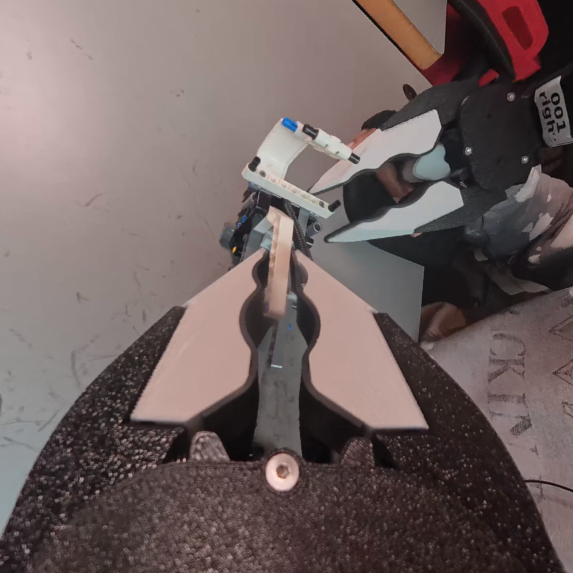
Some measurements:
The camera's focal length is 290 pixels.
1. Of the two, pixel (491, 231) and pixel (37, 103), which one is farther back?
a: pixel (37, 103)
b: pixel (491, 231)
b
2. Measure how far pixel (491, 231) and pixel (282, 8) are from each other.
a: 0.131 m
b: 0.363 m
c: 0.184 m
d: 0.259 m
b
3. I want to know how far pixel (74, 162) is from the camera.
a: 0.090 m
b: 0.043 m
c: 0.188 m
c
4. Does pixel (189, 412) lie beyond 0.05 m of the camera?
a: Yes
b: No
a
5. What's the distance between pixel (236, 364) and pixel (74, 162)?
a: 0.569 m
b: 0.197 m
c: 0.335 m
b
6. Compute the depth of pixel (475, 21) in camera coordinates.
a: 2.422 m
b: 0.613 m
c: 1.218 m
b
